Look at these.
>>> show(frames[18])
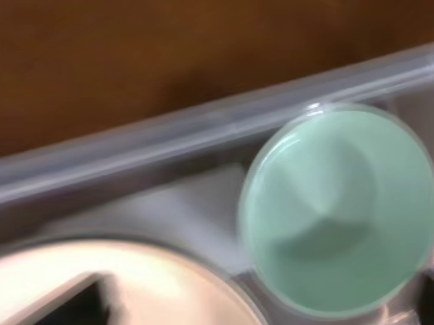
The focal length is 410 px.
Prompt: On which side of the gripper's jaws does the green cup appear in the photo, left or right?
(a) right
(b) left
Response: a

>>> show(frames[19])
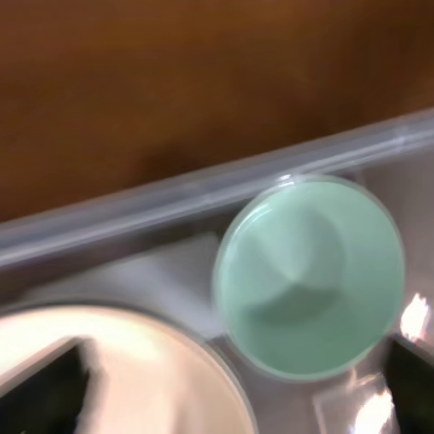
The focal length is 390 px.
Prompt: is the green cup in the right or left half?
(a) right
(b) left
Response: a

